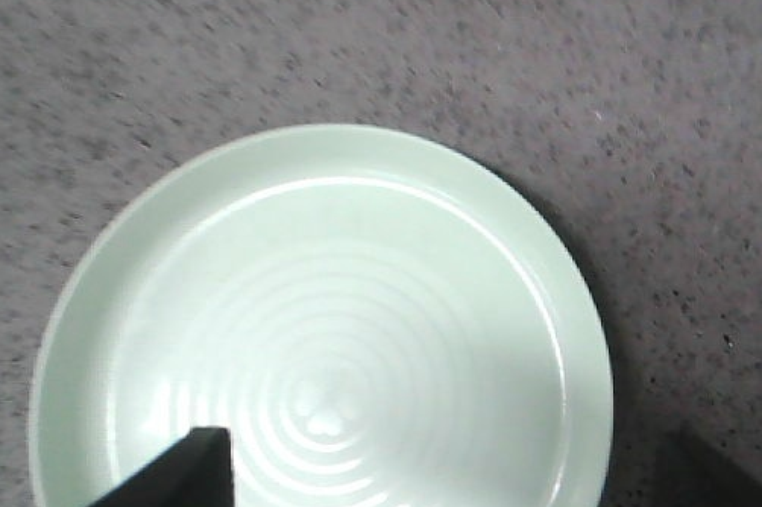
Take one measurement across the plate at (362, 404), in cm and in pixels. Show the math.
True size ≈ 19.3 cm
Opposite edges: (32, 404), (610, 404)
Size in pixels = 610 - 32 = 578 px
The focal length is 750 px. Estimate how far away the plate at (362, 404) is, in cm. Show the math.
Depth = focal length · true size / size in pixels = 750 · 19.3 / 578 = 25.0 cm
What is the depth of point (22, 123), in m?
0.28
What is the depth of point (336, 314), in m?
0.26
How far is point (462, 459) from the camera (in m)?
0.25
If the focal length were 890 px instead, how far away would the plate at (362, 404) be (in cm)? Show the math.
Depth = focal length · true size / size in pixels = 890 · 19.3 / 578 = 29.7 cm
